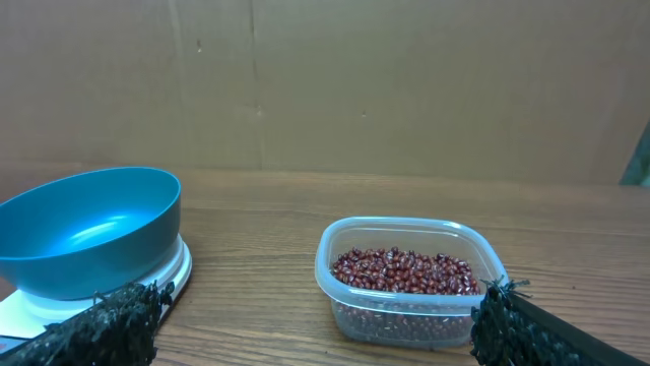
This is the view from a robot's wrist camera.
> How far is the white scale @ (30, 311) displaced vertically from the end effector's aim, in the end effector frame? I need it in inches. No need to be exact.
Down 6 inches.
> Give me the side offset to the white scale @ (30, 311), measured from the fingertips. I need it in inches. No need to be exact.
Left 10 inches.
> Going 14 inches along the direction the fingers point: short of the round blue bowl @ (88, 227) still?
No.
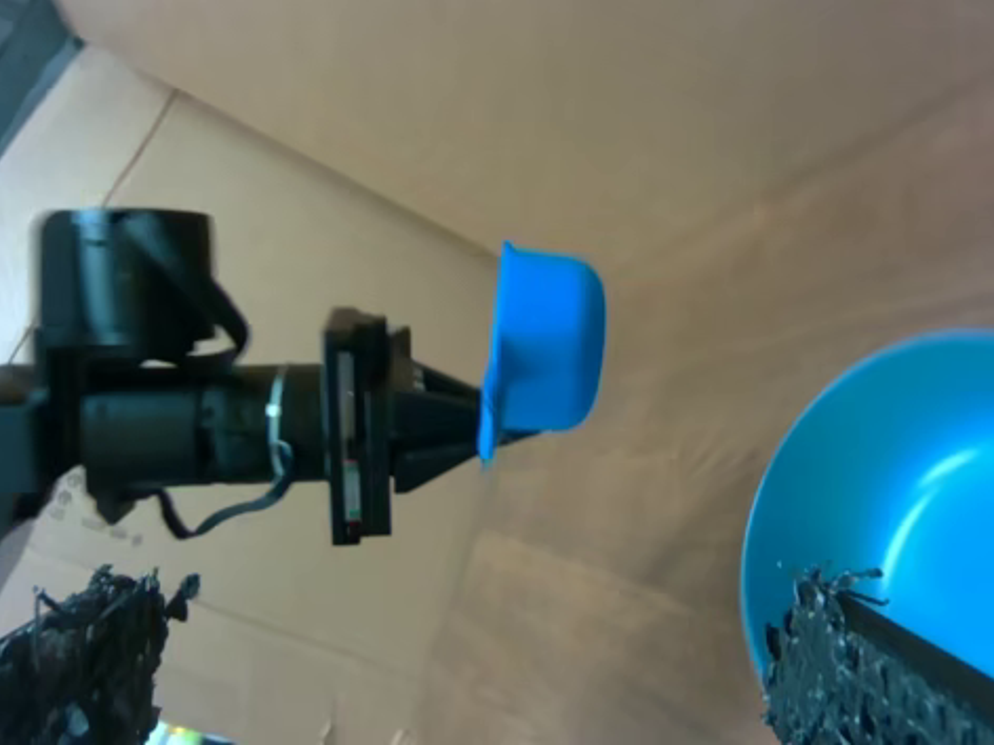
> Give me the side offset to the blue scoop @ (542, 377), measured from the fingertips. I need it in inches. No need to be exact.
Right 1 inch.
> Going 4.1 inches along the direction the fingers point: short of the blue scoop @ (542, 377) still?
Yes.
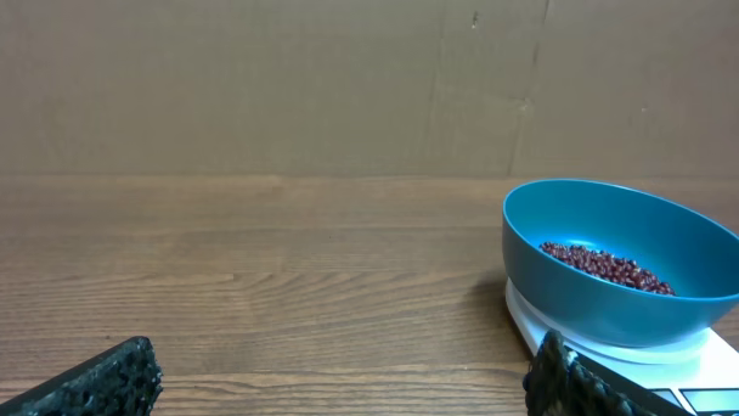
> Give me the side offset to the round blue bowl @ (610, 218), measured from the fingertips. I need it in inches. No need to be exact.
Right 10 inches.
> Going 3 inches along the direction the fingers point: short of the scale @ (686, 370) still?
Yes.
